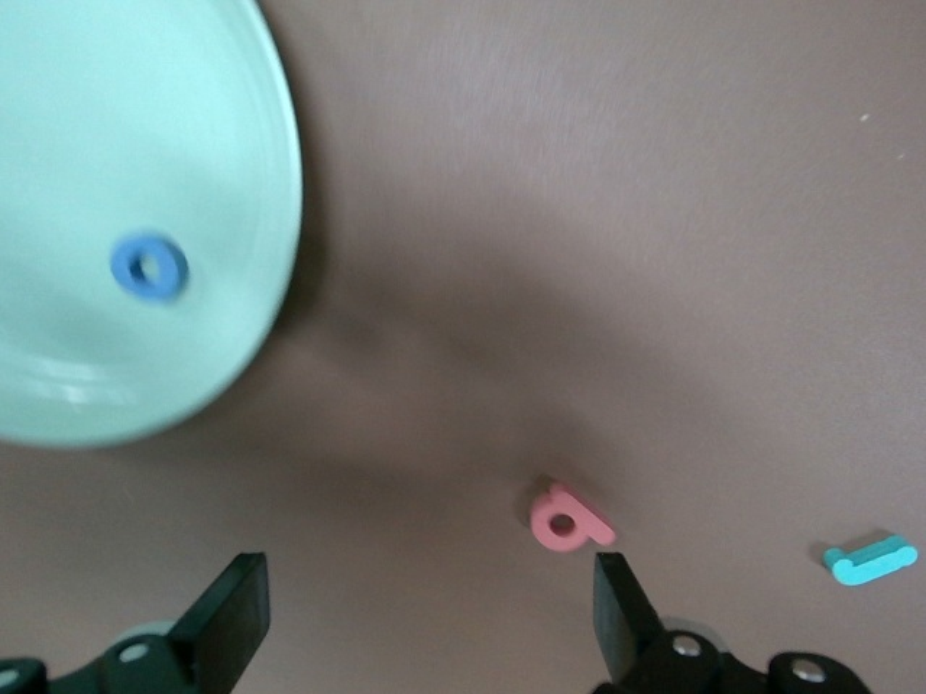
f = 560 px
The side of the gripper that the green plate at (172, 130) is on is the left.
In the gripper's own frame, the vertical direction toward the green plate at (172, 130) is up.
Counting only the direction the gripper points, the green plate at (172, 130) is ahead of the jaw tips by 0.04 m.
